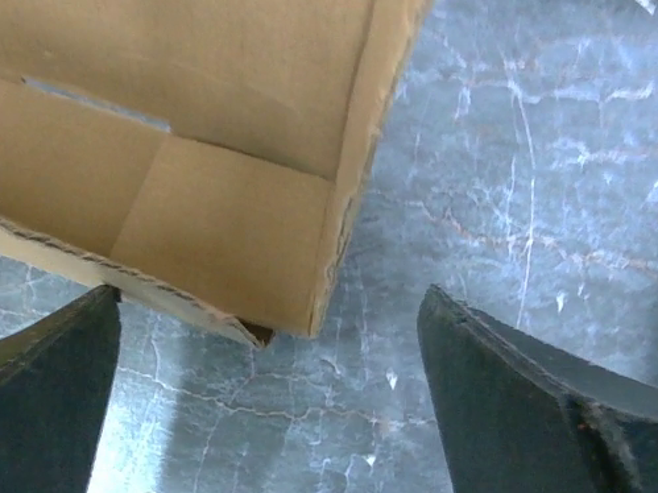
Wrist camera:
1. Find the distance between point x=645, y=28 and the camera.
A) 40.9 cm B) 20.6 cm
B)
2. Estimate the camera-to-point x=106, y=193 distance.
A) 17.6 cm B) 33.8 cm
A)
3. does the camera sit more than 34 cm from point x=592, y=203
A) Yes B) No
B)
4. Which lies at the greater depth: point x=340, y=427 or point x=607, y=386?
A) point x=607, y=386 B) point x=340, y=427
B)
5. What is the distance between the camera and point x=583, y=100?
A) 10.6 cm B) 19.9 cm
B)
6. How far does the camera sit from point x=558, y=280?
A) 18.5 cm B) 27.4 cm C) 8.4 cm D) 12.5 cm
A)
